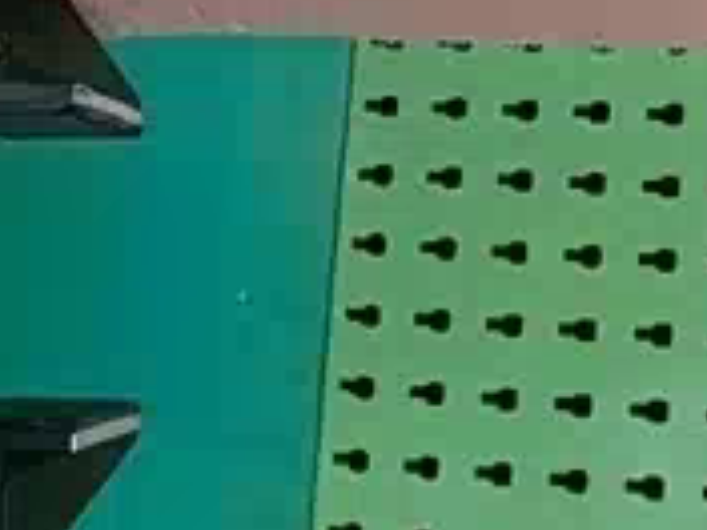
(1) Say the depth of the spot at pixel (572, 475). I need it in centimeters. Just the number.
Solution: 56.4
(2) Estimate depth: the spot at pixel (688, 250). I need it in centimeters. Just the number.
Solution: 54.3
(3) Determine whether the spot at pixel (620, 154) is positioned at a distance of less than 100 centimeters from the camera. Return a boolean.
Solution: true
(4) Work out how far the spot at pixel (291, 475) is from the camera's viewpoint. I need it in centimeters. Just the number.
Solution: 60.6
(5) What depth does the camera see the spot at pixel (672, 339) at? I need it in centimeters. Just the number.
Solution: 54.1
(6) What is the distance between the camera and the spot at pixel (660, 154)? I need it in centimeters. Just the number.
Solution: 55.5
